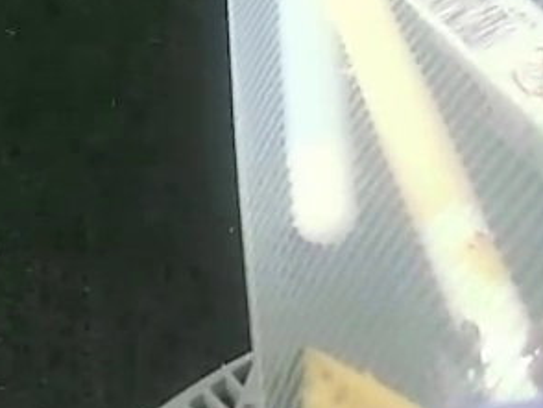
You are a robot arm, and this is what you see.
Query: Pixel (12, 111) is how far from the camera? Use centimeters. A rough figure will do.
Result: 25 centimeters
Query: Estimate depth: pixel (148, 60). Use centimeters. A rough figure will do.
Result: 24 centimeters
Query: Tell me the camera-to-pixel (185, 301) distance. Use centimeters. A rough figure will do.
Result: 25 centimeters
